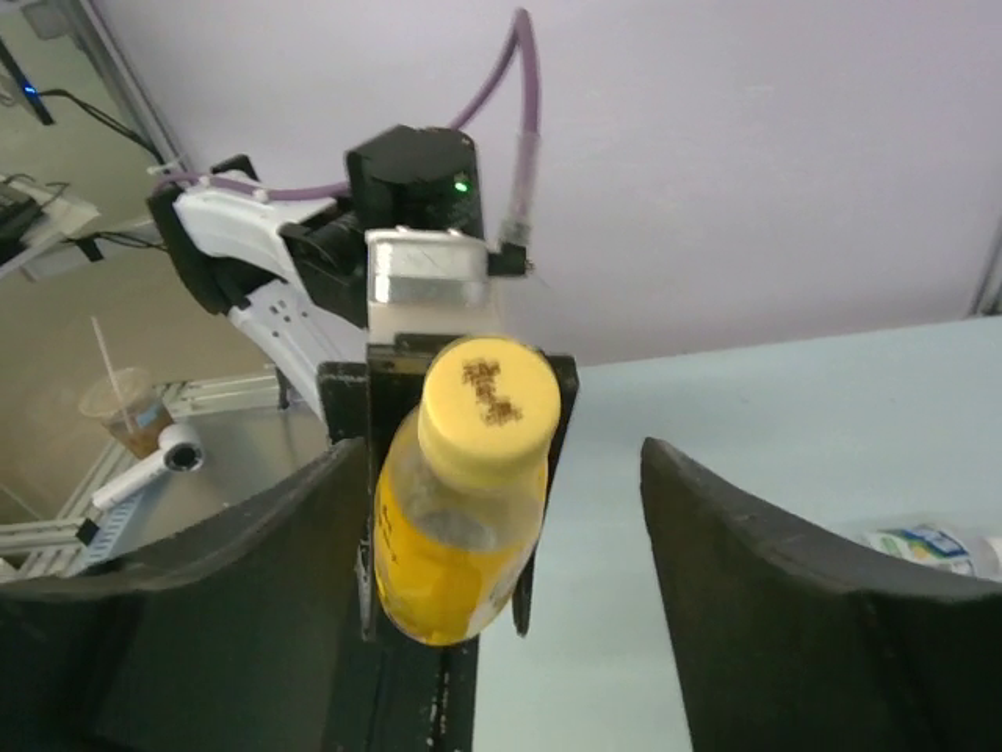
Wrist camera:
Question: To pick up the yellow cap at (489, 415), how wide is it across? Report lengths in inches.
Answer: From the image, the width of the yellow cap at (489, 415) is estimated at 1.2 in.

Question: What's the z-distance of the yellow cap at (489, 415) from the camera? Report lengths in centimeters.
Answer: Relative to the camera, the yellow cap at (489, 415) sits at a depth of 12.7 cm.

